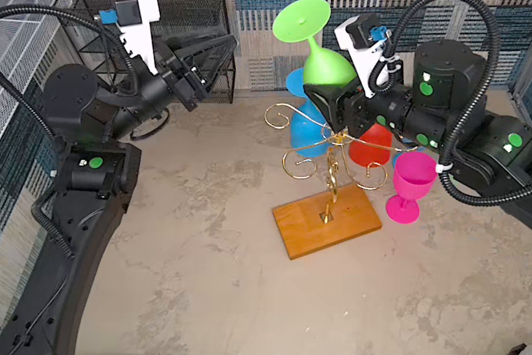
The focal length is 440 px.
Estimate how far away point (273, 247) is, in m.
0.943
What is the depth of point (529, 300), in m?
0.866
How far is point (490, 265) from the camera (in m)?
0.916
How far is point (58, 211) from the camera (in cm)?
47.7
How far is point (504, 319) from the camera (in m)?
0.847
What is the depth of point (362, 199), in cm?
100.0
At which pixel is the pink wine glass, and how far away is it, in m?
(402, 209), 0.985 m
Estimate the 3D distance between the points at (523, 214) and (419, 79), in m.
0.173
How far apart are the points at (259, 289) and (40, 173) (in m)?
0.562
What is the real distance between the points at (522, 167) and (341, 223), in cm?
56.4
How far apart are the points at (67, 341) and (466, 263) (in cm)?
76.3
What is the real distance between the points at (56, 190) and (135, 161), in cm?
9.0
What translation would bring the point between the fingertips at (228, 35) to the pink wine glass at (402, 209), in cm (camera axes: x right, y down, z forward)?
32.9, 29.5, 41.2
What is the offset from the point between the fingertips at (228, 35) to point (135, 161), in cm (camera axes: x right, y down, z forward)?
-10.8, 16.2, -3.5
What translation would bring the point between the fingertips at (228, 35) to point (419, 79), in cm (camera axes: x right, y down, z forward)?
21.4, 7.2, -11.8
